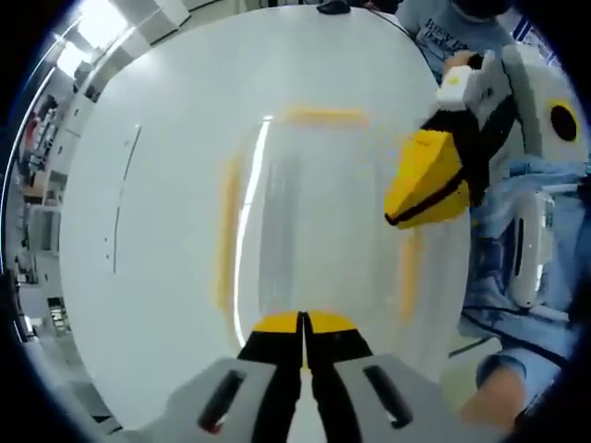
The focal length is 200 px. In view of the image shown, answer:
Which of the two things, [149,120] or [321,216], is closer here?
[321,216]

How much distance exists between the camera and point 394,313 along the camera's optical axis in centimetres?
18.6

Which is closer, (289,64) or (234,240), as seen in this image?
(234,240)

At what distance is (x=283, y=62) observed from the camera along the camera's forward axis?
9.67 inches

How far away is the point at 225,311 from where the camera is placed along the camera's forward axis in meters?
0.20

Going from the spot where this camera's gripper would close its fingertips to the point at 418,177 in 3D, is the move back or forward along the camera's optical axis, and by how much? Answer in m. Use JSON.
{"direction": "back", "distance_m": 0.046}

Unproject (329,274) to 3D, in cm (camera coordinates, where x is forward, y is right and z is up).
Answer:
(19.9, 3.1, -5.7)

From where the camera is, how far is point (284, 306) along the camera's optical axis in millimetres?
199

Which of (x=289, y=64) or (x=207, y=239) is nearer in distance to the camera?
(x=207, y=239)

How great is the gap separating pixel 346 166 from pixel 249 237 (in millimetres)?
136

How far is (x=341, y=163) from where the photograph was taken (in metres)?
0.21

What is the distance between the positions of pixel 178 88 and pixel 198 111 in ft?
0.40

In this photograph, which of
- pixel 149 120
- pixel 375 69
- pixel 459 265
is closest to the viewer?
pixel 459 265

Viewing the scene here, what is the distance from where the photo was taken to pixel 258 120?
23.2cm

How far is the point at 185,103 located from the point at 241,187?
0.723ft

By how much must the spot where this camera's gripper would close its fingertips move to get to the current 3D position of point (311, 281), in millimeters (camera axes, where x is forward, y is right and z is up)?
(76, 15, -13)

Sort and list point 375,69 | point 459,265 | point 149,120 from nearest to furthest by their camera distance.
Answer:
1. point 459,265
2. point 375,69
3. point 149,120

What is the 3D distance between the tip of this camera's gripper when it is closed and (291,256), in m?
0.08

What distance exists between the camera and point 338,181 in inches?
8.31

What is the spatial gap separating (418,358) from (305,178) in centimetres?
27.7

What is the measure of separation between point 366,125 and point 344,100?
0.05 meters

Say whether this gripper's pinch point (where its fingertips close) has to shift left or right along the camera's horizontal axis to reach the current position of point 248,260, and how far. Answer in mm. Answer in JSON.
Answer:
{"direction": "left", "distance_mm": 55}

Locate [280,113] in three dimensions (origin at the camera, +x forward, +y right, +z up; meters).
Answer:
(0.230, -0.027, 0.144)

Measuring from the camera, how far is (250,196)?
0.22m

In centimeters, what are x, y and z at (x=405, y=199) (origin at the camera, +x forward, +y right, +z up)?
(8.4, 5.1, 1.0)

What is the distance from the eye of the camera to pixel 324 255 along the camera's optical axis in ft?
0.66

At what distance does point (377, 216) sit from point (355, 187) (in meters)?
0.04
